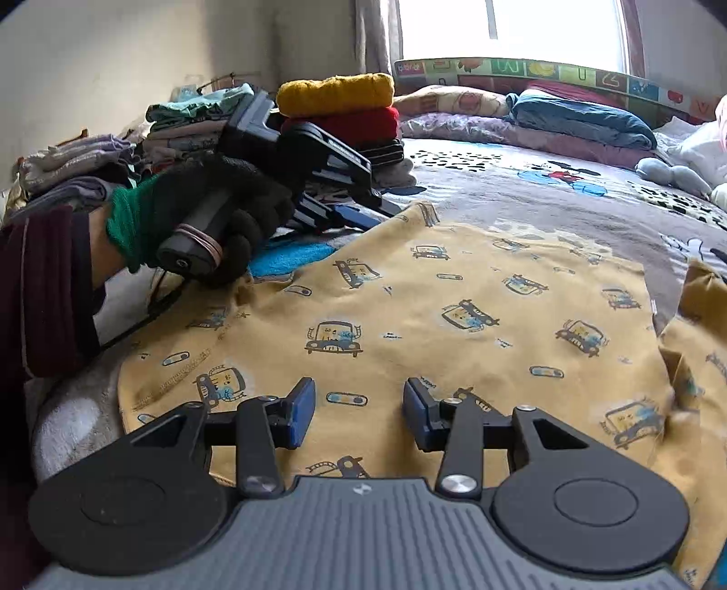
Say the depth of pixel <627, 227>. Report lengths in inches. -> 12.6
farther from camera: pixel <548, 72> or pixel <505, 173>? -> pixel <548, 72>
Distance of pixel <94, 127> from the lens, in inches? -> 43.2
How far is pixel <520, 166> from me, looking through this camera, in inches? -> 24.9
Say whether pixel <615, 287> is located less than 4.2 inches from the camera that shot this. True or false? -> false
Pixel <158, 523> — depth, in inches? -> 1.6
